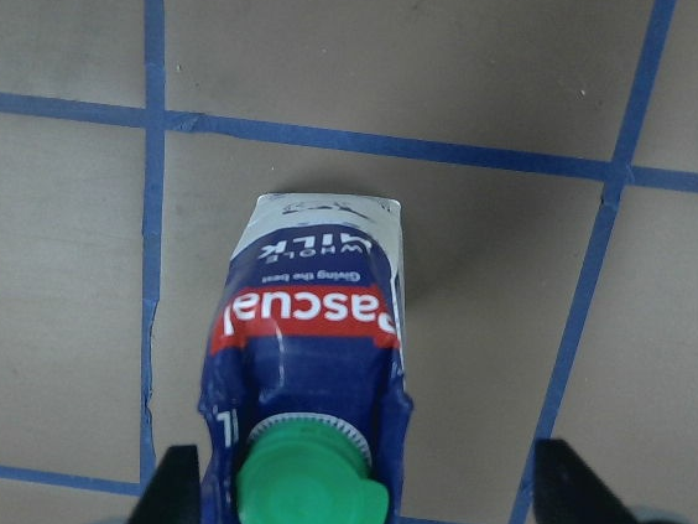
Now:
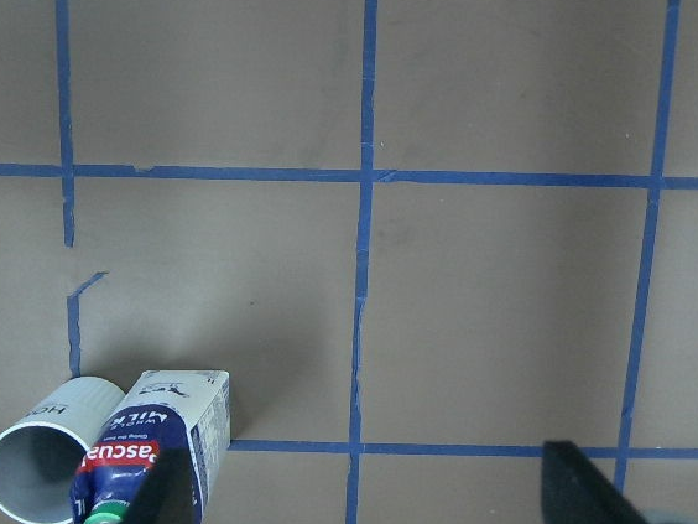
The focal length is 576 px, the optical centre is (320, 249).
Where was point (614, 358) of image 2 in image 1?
[517, 420]
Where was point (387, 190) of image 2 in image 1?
[188, 144]
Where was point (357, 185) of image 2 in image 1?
[140, 132]
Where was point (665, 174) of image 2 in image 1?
[635, 161]
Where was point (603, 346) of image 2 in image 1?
[503, 402]
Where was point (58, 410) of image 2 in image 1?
out of view
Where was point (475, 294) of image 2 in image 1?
hidden
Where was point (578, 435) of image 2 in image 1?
[454, 511]
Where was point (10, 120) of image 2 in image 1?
out of view
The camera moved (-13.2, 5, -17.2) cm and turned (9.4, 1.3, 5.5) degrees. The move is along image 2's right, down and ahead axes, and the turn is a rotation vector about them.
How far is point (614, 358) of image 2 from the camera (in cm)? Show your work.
Match in image 1: (517, 420)
Lens distortion: small
Corrected for the turn = (517, 420) rotated by (-9.4, -1.3, -5.5) degrees = (535, 506)
Shift in y = 506 - 358 = 148 px
Pixels from centre = 506 - 249 = 257 px
Depth = (focal length × move down - pixels from centre × move ahead) / shift = (576 × 5 - 257 × (-17.2)) / 148 = (2880 - (-4420.4)) / 148 = 7300.4 / 148 = 49.3 cm
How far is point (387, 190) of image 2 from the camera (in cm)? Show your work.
Match in image 1: (188, 144)
Lens distortion: small
Corrected for the turn = (188, 144) rotated by (-9.4, -1.3, -5.5) degrees = (171, 253)
Shift in x = 171 - 387 = -216 px
Pixels from centre = 171 - 320 = -149 px
Depth = (focal length × move right - pixels from centre × move ahead) / shift = (576 × (-13.2) - (-149) × (-17.2)) / (-216) = (-7603.2 - 2562.8) / (-216) = -10166 / (-216) = 47.1 cm
